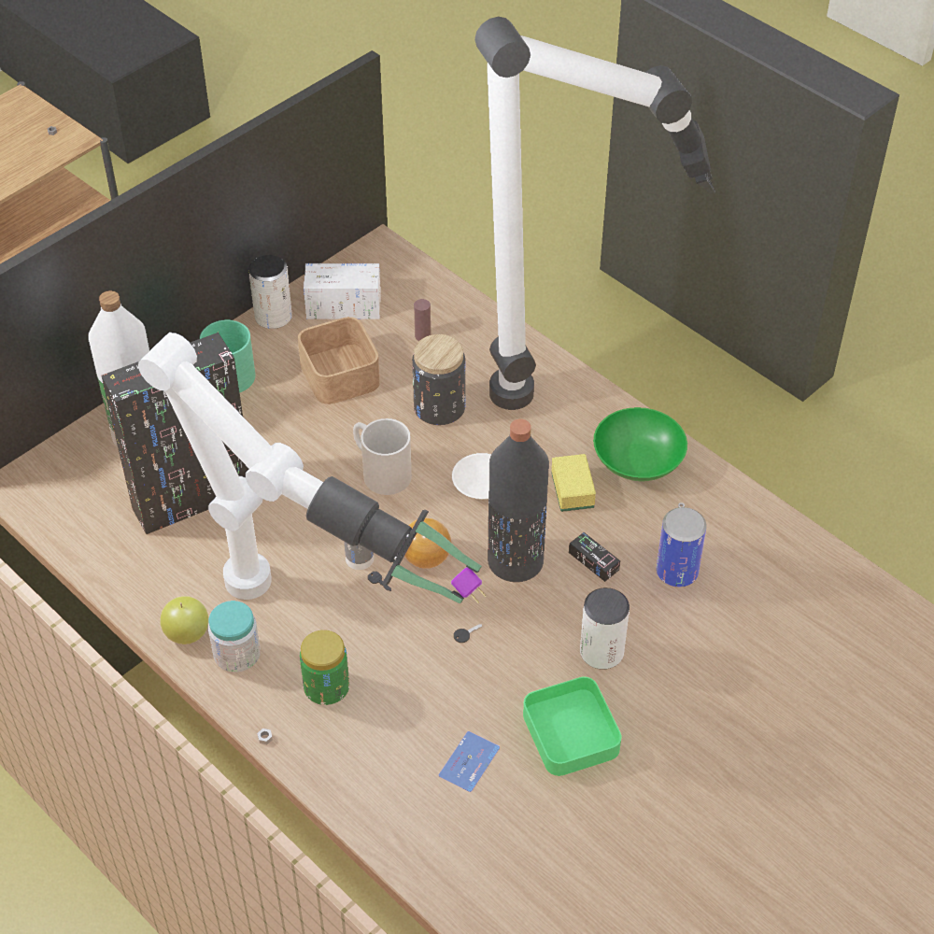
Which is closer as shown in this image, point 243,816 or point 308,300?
point 243,816

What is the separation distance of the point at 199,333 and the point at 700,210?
1.306 metres

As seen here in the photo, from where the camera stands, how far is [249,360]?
2.886 meters

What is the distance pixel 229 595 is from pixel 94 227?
60.7cm

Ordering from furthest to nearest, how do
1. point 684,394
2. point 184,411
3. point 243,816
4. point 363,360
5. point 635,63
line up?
1. point 684,394
2. point 635,63
3. point 363,360
4. point 184,411
5. point 243,816

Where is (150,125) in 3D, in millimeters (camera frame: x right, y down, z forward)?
(-816, -881, 4412)

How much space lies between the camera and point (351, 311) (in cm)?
301.6

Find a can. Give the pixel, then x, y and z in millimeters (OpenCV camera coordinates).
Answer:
(270, 291), at (-338, -301, 2941)

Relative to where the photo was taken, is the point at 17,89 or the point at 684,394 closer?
the point at 17,89

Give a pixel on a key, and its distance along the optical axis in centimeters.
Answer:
(464, 634), 258.2 centimeters

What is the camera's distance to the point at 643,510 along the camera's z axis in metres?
2.745

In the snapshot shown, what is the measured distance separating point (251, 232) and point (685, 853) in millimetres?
1288

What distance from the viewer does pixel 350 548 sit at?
2.630 metres

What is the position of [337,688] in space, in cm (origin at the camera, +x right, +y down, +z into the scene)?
(-18.7, 32.1, 247.6)

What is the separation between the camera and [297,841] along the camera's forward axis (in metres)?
3.163

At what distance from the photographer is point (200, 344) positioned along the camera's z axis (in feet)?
8.371

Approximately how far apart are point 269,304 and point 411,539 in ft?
2.654

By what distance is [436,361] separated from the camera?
2.769 meters

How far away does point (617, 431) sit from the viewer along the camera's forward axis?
283.3 centimetres
